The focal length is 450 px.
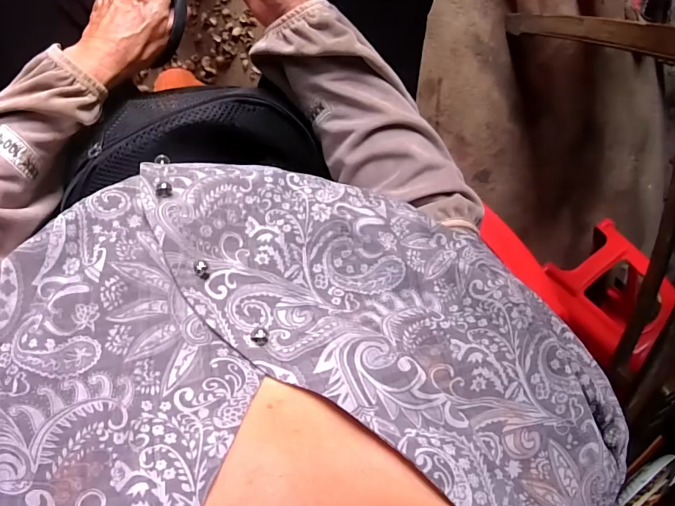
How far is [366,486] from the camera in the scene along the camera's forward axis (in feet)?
0.56

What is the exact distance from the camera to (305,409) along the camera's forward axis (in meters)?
0.19

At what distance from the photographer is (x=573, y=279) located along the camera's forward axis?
1.16 metres

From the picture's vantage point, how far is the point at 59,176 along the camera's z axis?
0.32m

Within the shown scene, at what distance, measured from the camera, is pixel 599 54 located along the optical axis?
1.08m

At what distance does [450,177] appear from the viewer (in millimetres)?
371

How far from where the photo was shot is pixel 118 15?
11.88 inches

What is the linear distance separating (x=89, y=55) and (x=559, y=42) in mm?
1115

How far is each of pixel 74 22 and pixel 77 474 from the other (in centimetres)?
35.9

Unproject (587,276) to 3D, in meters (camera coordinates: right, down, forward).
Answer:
(0.744, 0.086, 1.176)

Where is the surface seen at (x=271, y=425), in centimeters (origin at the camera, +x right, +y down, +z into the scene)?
(-2.4, 7.3, 18.3)

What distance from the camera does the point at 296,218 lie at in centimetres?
26.4

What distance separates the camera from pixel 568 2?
35.69 inches

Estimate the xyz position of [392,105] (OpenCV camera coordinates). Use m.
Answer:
(0.050, -0.119, 0.364)
